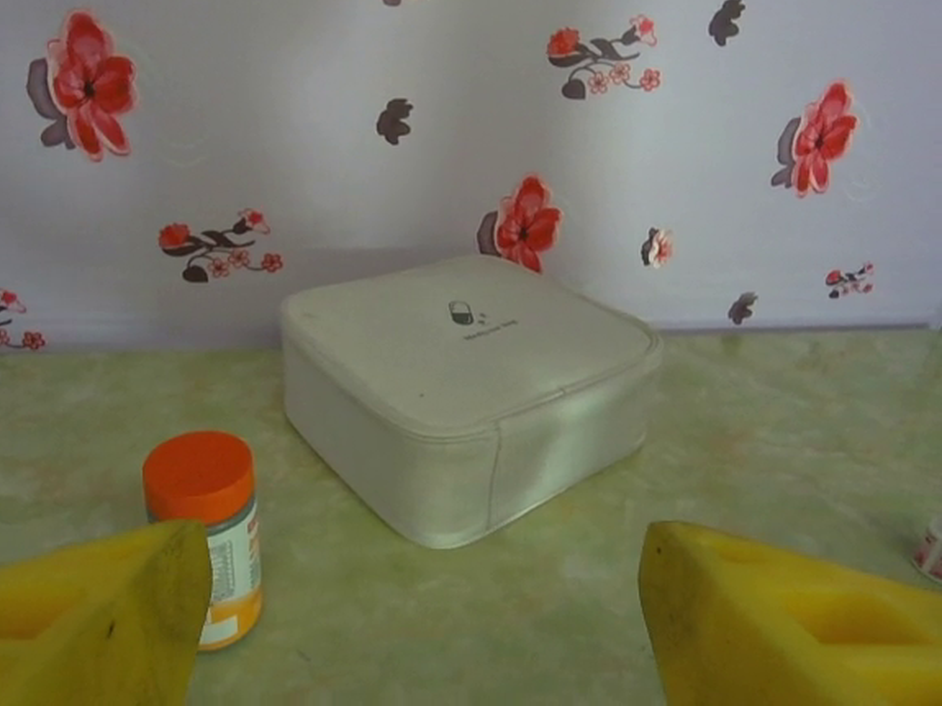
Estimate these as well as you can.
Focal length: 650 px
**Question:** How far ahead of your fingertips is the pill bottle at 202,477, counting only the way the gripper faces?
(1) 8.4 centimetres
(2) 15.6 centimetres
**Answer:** (2) 15.6 centimetres

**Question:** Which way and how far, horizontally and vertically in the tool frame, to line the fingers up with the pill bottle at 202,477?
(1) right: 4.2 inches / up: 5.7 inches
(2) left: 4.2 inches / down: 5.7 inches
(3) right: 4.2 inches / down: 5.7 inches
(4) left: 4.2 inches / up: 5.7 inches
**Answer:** (2) left: 4.2 inches / down: 5.7 inches

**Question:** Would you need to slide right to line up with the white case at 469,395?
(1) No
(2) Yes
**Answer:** (2) Yes

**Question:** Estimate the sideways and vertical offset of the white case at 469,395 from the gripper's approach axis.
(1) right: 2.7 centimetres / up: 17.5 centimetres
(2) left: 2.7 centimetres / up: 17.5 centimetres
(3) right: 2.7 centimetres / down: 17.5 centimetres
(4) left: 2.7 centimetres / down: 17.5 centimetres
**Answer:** (3) right: 2.7 centimetres / down: 17.5 centimetres

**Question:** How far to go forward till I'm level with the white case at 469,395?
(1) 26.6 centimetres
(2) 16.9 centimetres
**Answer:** (1) 26.6 centimetres

